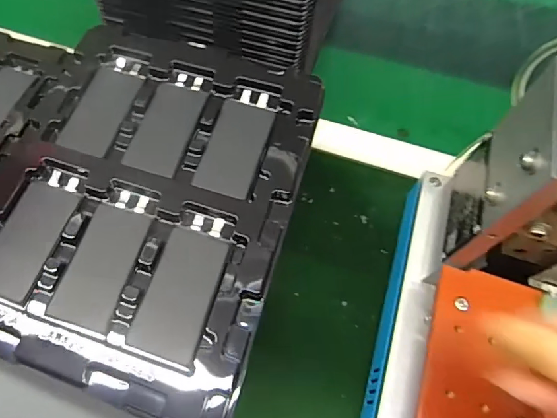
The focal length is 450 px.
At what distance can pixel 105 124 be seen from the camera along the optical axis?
34.2cm

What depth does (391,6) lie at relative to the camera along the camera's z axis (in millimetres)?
603

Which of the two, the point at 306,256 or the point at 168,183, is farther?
the point at 306,256

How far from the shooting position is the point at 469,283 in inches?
12.81

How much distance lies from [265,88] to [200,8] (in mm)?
104

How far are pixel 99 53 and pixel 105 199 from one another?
138 mm

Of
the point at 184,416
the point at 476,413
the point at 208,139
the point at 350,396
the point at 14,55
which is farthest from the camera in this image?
the point at 14,55

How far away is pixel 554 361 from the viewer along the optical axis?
0.625 ft

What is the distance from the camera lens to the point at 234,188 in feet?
1.080

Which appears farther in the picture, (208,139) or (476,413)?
(208,139)

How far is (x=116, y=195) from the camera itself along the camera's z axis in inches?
12.56

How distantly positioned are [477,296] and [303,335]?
15.1cm

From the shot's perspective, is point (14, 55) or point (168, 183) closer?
point (168, 183)

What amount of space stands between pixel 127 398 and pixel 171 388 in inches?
1.08

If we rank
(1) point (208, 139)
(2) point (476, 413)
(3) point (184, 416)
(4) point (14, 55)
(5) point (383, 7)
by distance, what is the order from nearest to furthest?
(3) point (184, 416), (2) point (476, 413), (1) point (208, 139), (4) point (14, 55), (5) point (383, 7)

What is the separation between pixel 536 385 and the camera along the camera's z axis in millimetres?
200

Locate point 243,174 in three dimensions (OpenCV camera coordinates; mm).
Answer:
(-27, -26, 334)

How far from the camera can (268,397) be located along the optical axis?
0.393 m

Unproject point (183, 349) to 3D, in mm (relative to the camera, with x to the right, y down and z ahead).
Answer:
(-59, 86, 278)

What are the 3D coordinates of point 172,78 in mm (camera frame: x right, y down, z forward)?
(-91, -112, 368)

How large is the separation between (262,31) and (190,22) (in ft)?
0.238

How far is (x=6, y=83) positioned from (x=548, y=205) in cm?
47.8

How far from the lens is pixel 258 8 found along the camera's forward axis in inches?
14.74
